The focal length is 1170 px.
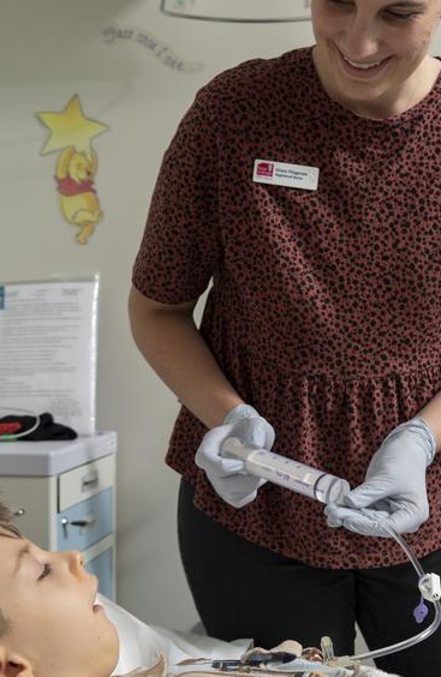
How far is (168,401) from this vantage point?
2669 millimetres

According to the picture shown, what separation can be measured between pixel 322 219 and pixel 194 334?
243 millimetres

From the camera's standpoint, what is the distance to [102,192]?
8.79ft

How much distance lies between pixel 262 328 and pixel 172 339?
0.13m

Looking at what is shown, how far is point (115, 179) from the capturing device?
268 centimetres

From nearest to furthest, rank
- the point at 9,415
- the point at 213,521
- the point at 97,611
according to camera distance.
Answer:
the point at 97,611
the point at 213,521
the point at 9,415

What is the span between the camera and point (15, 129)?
2698mm

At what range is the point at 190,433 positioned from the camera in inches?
63.2

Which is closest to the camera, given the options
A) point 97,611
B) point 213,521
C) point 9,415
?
point 97,611

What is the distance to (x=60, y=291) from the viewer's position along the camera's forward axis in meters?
2.67

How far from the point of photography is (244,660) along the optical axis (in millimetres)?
1293

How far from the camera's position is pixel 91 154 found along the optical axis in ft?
8.76

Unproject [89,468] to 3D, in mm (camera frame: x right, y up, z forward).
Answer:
(-270, -269, 2401)

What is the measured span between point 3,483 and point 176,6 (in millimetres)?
1093

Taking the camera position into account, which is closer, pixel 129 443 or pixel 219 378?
pixel 219 378

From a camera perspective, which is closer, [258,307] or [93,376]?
[258,307]

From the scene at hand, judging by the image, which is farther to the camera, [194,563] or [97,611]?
[194,563]

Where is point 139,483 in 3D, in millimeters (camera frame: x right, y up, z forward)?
(-186, -335, 2694)

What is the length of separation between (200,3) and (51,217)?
59 cm

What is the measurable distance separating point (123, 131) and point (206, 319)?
1127 mm

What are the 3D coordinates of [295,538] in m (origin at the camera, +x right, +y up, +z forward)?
(0.10, -0.26, 1.51)

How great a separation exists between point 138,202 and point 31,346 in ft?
1.34

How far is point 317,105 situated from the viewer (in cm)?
155
